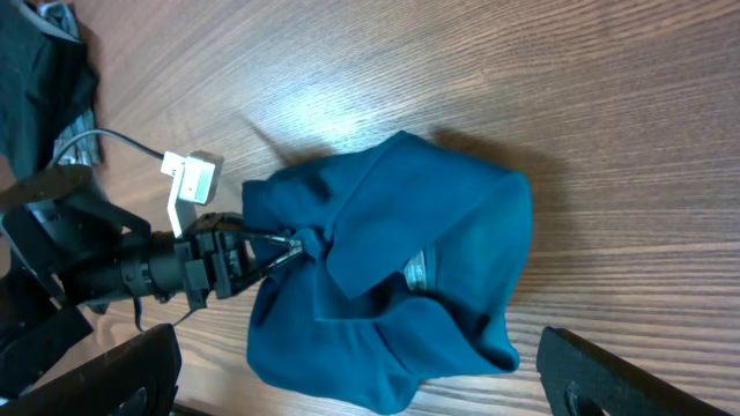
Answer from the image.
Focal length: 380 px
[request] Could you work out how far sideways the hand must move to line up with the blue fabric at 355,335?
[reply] 0.011 m to the left.
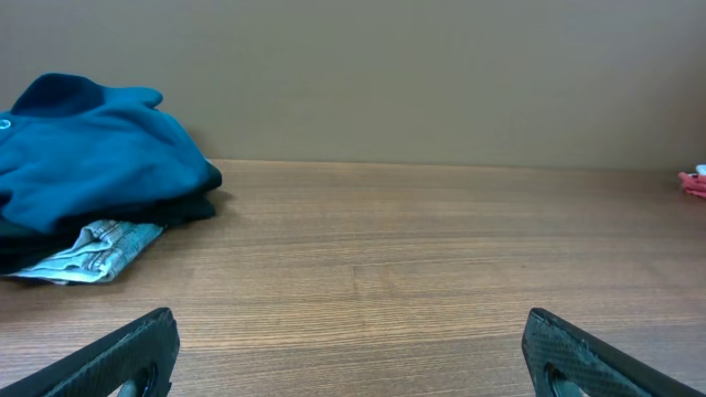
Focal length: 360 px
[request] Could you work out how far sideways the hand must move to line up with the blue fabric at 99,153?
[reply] 0.246 m to the left.
